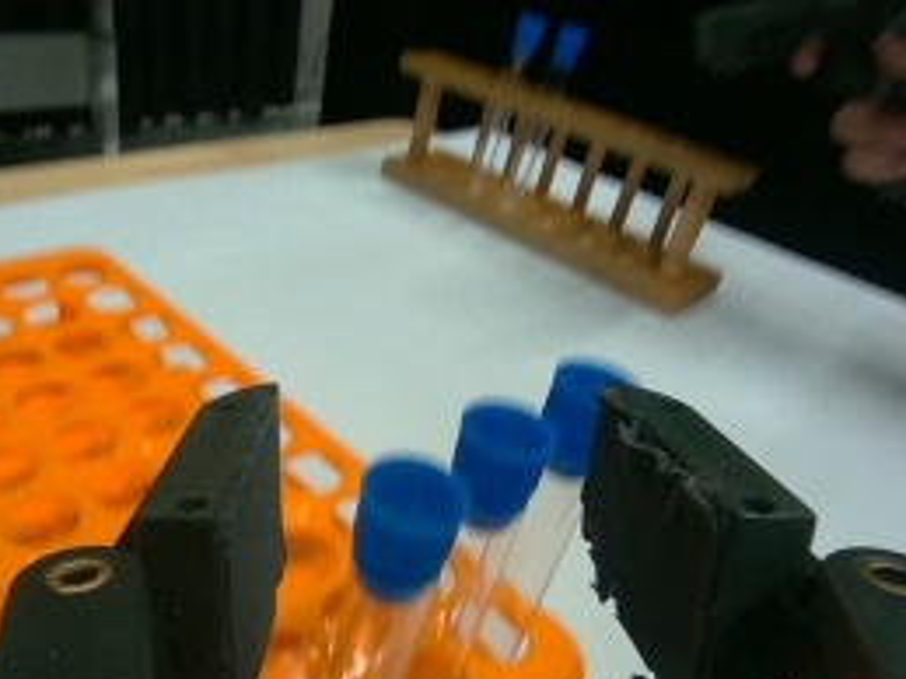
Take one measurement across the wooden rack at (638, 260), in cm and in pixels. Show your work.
Real size ≈ 8.7 cm
Opposite edges: (529, 243), (586, 108)
Apparent size = √((586 - 529)² + (243 - 108)²) = 147 px
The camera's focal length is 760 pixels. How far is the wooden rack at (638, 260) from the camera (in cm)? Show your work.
Depth = focal length · real size / apparent size = 760 · 8.7 / 147 = 45.0 cm
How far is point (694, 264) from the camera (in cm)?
48.6
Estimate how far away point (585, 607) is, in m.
0.26
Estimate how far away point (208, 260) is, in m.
0.41
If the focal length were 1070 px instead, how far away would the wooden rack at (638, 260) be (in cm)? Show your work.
Depth = focal length · real size / apparent size = 1070 · 8.7 / 147 = 63.3 cm
